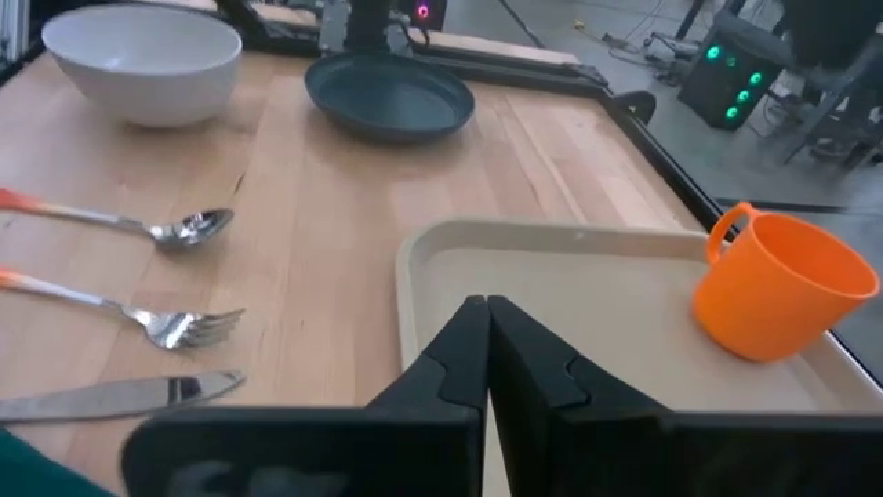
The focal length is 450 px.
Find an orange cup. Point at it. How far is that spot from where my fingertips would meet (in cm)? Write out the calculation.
Where the fingertips would meet: pixel (483, 324), depth ≈ 10.9 cm
Orange cup: pixel (776, 287), depth ≈ 31.2 cm
Ahead = object depth - fingertip depth = 31.2 - 10.9 = 20.3 cm
Right of the fingertips ≈ 22.6 cm
Down from the fingertips ≈ 0.9 cm
Distance = sqrt(ahead^2 + right^2 + down^2) = sqrt(20.3^2 + 22.6^2 + 0.9^2) = 30.4 cm
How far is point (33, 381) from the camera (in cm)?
23.9
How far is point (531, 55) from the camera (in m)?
0.74
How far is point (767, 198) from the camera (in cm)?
243.6
